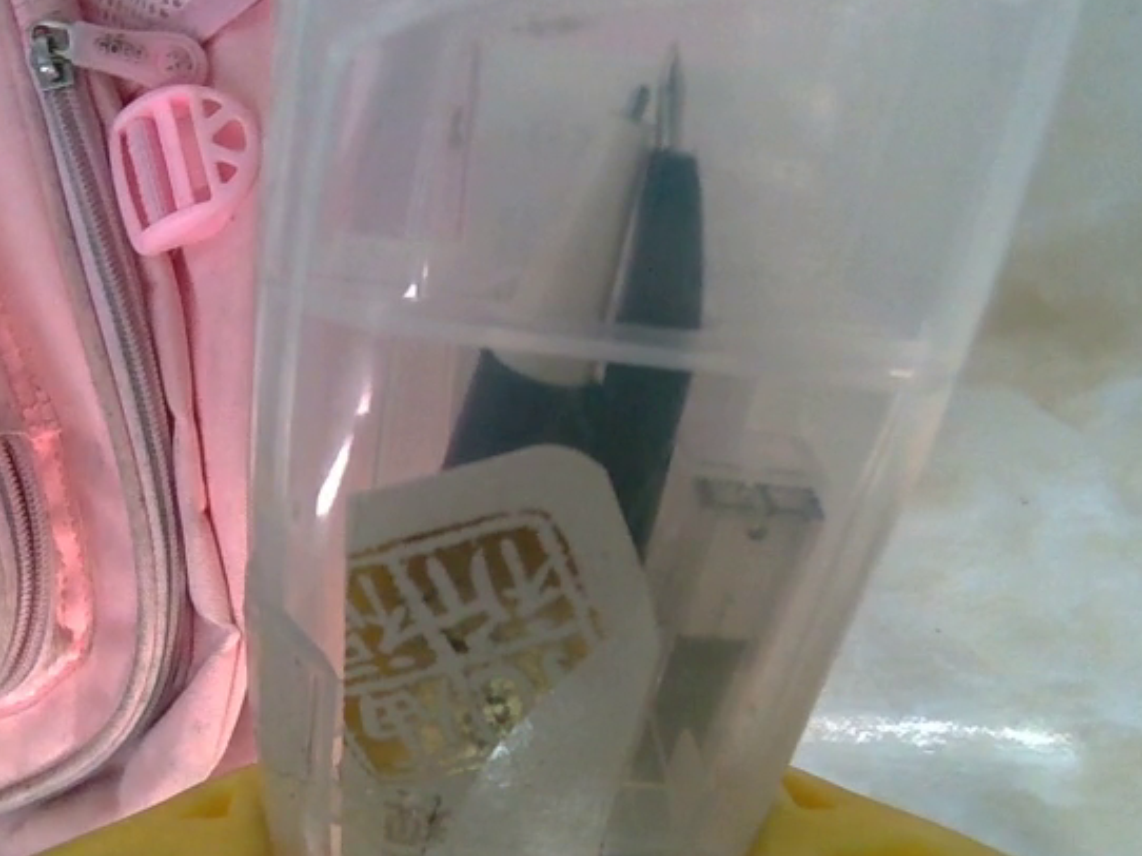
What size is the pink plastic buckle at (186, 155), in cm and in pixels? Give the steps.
Physical size: about 3.3 cm
Edge pixels: (171, 88), (204, 236)
Apparent size = sqrt((204 - 171)^2 + (236 - 88)^2) = 152 px
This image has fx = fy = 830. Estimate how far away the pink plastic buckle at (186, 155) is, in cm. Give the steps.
Depth = focal length * physical size / apparent size = 830 * 3.3 / 152 = 18.0 cm
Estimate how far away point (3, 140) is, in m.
0.20
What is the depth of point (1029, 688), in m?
0.16
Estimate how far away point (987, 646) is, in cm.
16.4
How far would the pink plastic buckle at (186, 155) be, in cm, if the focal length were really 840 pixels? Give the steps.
Depth = focal length * physical size / apparent size = 840 * 3.3 / 152 = 18.2 cm
